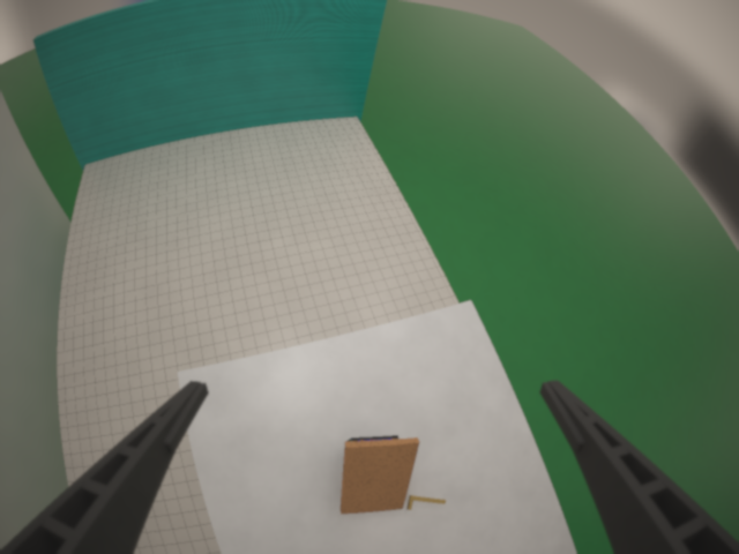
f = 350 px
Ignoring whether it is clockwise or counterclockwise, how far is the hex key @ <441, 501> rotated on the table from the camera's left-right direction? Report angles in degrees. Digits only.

12

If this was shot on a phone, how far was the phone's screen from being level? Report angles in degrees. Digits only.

33

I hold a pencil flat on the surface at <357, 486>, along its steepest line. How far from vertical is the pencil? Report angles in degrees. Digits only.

42

